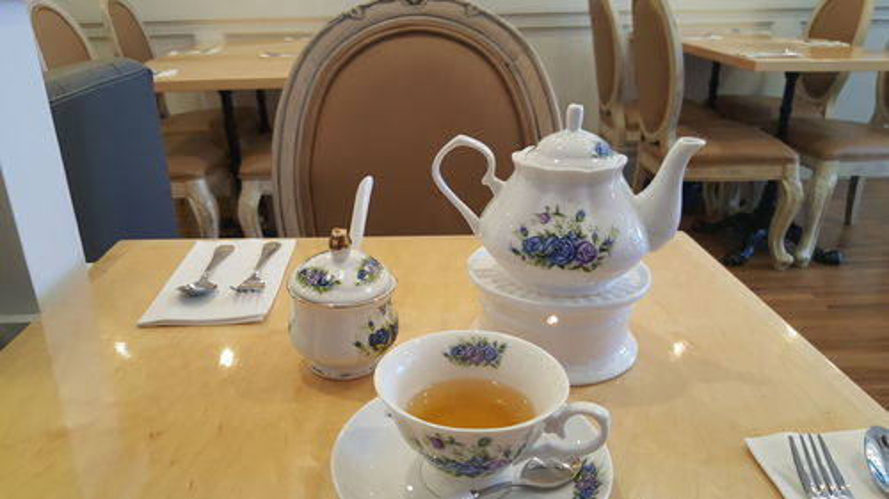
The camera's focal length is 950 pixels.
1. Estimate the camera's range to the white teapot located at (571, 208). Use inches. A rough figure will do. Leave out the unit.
27
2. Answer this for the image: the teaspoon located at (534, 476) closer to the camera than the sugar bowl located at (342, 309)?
yep
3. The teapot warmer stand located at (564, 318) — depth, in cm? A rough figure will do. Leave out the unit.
70
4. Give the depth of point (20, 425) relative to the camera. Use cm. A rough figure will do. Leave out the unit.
66
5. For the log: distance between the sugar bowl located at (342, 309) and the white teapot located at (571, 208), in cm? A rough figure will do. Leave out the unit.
18
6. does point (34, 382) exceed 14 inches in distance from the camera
yep
